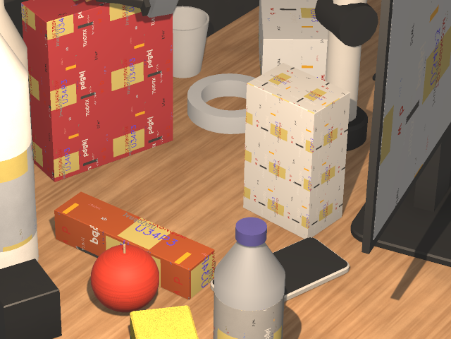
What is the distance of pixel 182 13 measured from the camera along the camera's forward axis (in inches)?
83.12

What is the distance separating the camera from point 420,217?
5.982ft

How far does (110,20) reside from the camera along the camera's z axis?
182.3 cm

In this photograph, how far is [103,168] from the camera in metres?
1.916

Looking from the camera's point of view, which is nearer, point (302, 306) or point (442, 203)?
point (302, 306)

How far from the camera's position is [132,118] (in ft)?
6.277

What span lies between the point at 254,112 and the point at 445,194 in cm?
26.2

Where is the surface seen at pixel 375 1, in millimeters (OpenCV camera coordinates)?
(218, -245, 2299)

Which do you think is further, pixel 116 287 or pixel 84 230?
pixel 84 230

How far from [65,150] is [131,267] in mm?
276

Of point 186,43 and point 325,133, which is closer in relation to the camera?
point 325,133

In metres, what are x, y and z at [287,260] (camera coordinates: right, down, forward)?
(0.068, 0.100, 1.752)

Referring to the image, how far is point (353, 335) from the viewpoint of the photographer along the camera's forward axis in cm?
165.8

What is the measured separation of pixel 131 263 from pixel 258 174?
0.229 metres

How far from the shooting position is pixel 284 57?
2.037 meters

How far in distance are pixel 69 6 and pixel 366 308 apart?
1.582 ft

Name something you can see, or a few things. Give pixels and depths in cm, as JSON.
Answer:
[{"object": "cup", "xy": [188, 40], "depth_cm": 206.3}]

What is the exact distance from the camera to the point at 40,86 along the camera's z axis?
1837 mm
